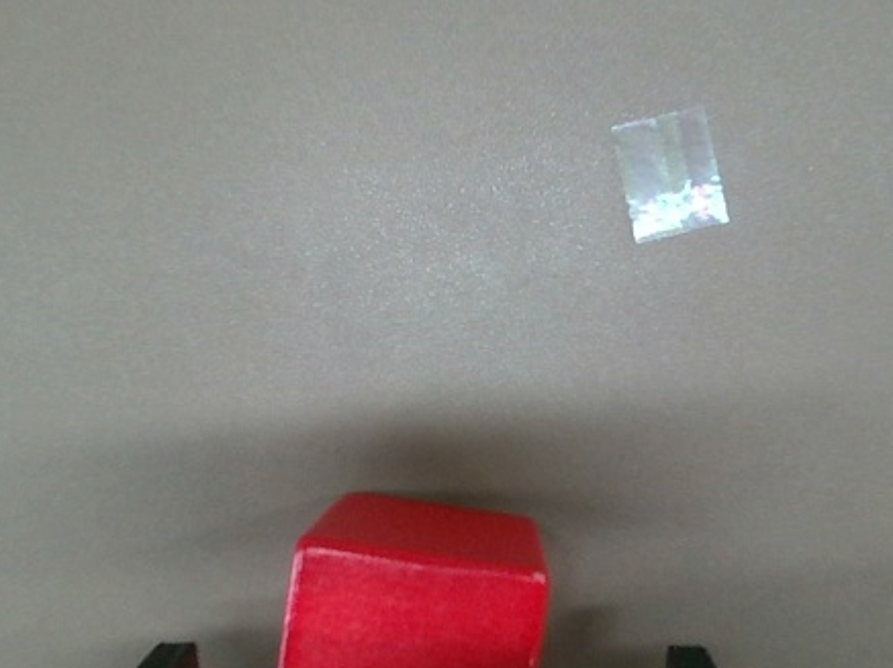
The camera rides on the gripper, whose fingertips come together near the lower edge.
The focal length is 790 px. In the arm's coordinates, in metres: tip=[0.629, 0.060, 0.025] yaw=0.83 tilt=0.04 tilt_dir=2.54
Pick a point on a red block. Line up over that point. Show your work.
Red block: pixel (417, 599)
Going straight down, the gripper lands at: (434, 663)
Error right in the image ~ -0.002 m
Error up in the image ~ 0.017 m
Image right, in the arm's axes = (cos(yaw), sin(yaw)) = (cos(0.83), sin(0.83)) = (0.675, 0.738)
Image up, in the arm's axes = (-sin(yaw), cos(yaw)) = (-0.738, 0.675)
Move = error right * image right + error up * image up = -0.002 * (0.675, 0.738) + 0.017 * (-0.738, 0.675) = (-0.014, 0.010) m
Target = tip + move = (0.629, 0.060) + (-0.014, 0.010) = (0.615, 0.070) m
Distance to move = sqrt((-0.014)**2 + 0.010**2) = 0.017 m
Lined up already (within 0.02 m)? 0.017 < 0.02, so yes
